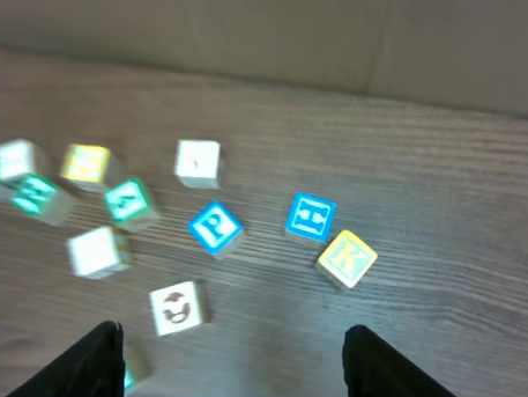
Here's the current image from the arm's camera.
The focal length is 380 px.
L/R of the green-edged cube at pixel (x=128, y=199) w.r.t. gripper - Left.
lateral correction for the yellow cube at pixel (x=347, y=258) - Right.
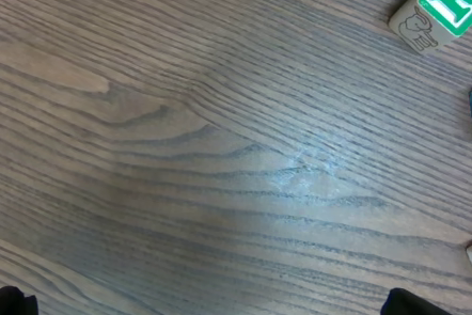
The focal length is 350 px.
L/R of the tan block at pixel (x=423, y=33) w.r.t. gripper - Right.
